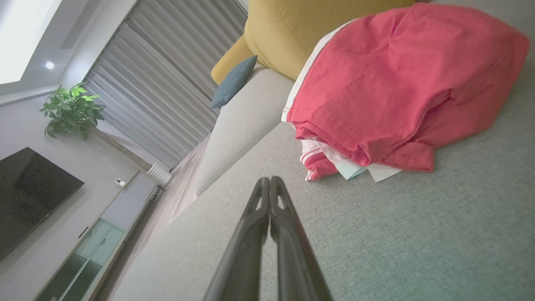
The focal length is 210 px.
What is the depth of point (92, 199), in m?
2.624
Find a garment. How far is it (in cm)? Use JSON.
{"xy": [397, 87], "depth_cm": 17.6}
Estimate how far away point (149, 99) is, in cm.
365.1
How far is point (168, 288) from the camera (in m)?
0.317
